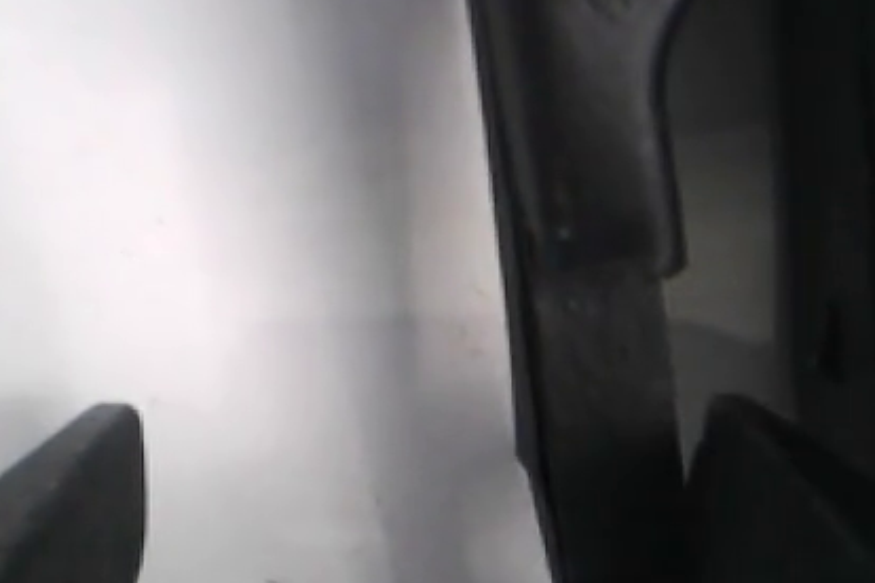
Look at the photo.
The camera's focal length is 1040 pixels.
Prompt: What's the distance to the handle at x=594, y=396 from the camera position, in centimeters? Round it.
Response: 11 cm.

Prompt: which direction should the robot hand go, and how much, to face the handle at x=594, y=396 straight on
Report lengths in centimeters. Round it.
Response: Right 2 cm, up 2 cm.

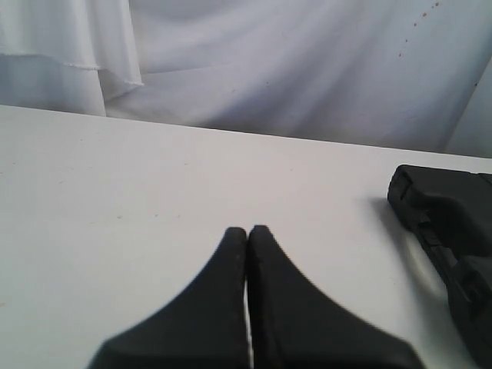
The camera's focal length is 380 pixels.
Prompt: What's the distance to the case at x=450, y=231 from the camera position, in centimeters? Round it.
Response: 43 cm.

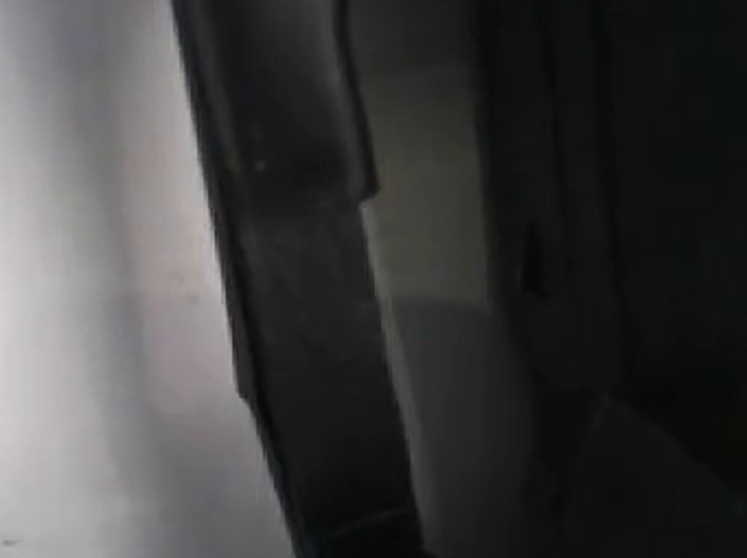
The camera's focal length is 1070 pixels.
Prompt: What's the distance to the handle bar at x=288, y=281 from the camera position, in centimeters? Round it.
Response: 11 cm.

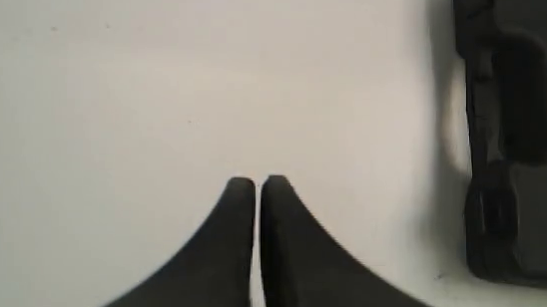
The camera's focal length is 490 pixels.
Prompt: What's the distance to the case at x=518, y=123 from the camera position, in centimeters? Round it.
Response: 39 cm.

